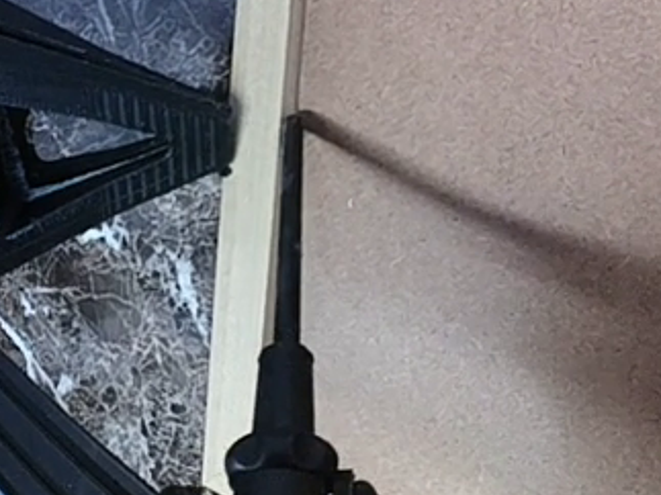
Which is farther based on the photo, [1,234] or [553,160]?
[1,234]

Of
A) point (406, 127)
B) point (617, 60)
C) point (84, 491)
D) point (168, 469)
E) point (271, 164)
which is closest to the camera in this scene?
point (617, 60)

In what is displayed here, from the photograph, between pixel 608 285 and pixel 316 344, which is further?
pixel 316 344

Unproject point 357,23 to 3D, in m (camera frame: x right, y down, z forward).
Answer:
(0.006, -0.050, 0.153)

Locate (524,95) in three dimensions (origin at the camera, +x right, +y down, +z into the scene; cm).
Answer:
(3.8, -2.9, 13.2)

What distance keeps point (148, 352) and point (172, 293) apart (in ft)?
0.088

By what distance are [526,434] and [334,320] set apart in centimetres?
5.2

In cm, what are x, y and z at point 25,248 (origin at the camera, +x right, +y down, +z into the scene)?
(-7.4, 0.1, 16.0)

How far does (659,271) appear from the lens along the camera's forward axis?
0.119m

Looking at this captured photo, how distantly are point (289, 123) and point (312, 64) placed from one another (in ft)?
0.050

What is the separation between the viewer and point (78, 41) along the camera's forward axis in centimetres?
16.1

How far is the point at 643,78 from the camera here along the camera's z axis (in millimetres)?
118

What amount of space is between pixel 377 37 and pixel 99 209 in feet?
0.256

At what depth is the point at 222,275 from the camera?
0.184 m

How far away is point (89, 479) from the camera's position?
0.871 feet

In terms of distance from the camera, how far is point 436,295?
147 mm

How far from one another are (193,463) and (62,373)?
0.082 meters

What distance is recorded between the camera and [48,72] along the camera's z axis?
5.56 inches

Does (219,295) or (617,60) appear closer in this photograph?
(617,60)

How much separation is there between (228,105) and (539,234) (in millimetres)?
79

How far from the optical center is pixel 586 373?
0.423 ft

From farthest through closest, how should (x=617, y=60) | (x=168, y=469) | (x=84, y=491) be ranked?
(x=84, y=491) > (x=168, y=469) > (x=617, y=60)

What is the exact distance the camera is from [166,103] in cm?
15.5
